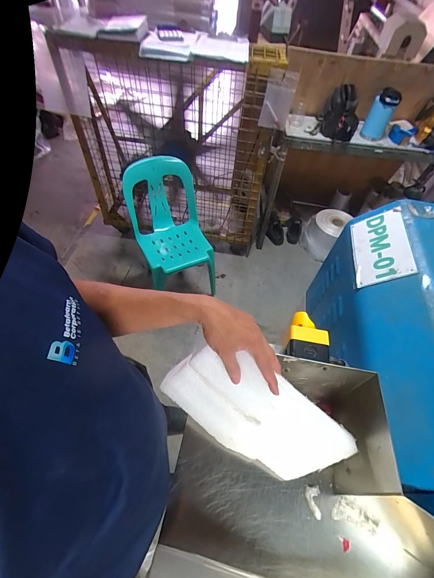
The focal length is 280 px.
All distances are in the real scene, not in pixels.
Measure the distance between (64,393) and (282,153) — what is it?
190.7 centimetres

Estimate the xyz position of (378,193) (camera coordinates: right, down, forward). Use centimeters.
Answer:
(132.4, -78.7, 230.1)

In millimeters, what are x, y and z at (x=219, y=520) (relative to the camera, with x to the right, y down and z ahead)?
(5, 433, 524)

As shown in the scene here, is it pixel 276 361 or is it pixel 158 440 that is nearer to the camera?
pixel 158 440

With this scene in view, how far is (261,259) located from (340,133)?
956mm

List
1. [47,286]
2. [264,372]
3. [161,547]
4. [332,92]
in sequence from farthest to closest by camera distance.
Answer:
[332,92] → [161,547] → [264,372] → [47,286]

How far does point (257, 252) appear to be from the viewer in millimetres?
2249

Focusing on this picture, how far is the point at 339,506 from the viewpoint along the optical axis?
0.55m

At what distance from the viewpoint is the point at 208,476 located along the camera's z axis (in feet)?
1.83

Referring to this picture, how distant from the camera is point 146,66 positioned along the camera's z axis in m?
1.40

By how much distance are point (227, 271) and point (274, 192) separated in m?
0.75

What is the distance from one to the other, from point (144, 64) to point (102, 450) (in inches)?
67.52

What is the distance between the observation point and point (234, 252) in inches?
86.34

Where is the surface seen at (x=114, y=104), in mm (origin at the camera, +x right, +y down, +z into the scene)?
(-584, -1049, 1594)

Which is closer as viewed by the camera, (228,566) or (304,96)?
(228,566)

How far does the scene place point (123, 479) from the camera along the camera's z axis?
0.30 meters

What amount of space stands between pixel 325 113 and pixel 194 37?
859mm

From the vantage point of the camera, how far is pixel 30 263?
0.27 meters

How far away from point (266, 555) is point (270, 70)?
5.436ft

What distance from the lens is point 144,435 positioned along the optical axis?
0.37 meters

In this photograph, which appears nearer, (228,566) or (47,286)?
(47,286)

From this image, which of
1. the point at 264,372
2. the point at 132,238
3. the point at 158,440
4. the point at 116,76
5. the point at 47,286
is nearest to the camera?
the point at 47,286

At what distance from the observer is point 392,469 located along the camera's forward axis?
0.42 meters
